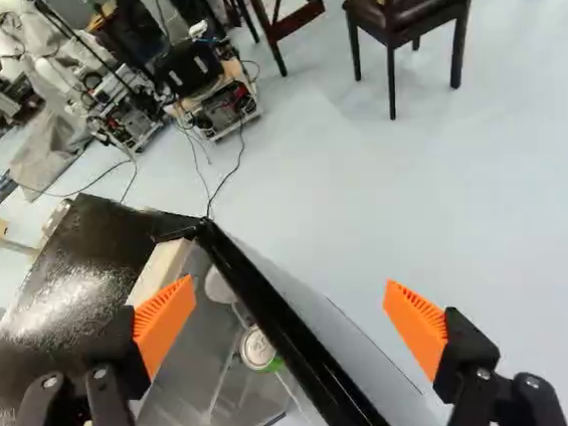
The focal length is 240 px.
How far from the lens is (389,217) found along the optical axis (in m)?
1.082

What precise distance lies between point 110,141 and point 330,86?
5.842 ft

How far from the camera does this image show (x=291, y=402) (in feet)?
2.881

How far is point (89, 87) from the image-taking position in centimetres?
199.1

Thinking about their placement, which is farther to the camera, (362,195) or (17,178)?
(17,178)

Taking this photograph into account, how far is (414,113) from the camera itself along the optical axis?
1.290 metres

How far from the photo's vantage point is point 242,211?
4.778 ft

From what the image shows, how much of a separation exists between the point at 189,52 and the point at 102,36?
119.3 centimetres

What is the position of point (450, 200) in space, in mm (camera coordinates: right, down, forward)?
(715, -53, 1009)

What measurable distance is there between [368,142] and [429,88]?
1.463 ft

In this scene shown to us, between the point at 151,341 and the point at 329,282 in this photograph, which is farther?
the point at 329,282

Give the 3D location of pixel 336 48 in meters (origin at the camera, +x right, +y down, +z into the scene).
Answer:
(0.385, -1.200, 1.830)

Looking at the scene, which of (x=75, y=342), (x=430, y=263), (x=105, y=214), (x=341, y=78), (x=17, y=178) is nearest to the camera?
(x=75, y=342)

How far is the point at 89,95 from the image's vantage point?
77.51 inches

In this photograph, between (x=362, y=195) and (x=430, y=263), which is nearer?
(x=430, y=263)

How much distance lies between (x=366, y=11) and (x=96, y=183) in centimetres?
255.5

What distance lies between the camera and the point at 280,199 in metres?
1.379

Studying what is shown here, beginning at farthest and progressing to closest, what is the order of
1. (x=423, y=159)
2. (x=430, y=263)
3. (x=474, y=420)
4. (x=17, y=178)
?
(x=17, y=178) → (x=423, y=159) → (x=430, y=263) → (x=474, y=420)

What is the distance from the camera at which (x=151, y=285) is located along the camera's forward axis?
0.353m

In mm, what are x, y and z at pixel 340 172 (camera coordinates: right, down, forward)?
(305, -218, 1307)

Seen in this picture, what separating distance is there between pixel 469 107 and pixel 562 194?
1.876 feet

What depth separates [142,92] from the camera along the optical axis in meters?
2.068

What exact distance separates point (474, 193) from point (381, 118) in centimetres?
63.8
